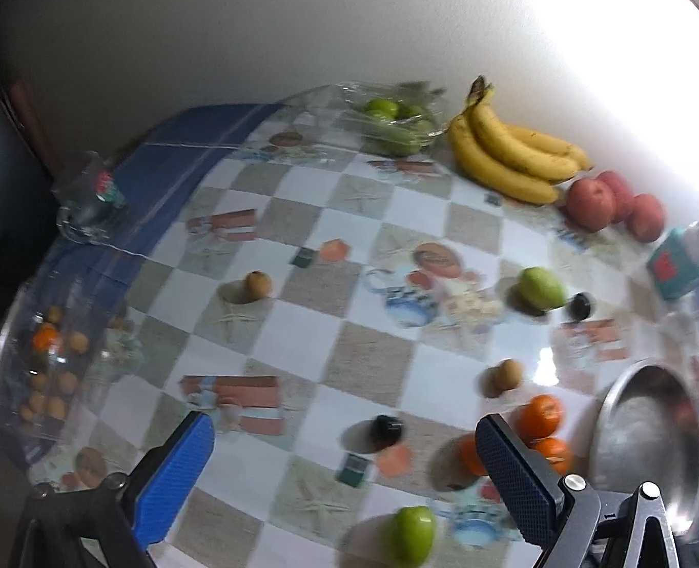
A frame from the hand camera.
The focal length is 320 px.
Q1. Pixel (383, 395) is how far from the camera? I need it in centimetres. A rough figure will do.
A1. Close to 24 centimetres.

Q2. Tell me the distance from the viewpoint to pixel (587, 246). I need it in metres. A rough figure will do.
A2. It's roughly 0.33 metres from the lens.

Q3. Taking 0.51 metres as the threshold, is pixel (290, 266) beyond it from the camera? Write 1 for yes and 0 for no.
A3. 0

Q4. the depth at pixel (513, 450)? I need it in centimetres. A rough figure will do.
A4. It's 8 centimetres away.

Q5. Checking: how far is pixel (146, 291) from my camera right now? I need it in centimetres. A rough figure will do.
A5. Close to 30 centimetres.

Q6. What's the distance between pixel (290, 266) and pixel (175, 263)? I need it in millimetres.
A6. Approximately 139 millimetres.

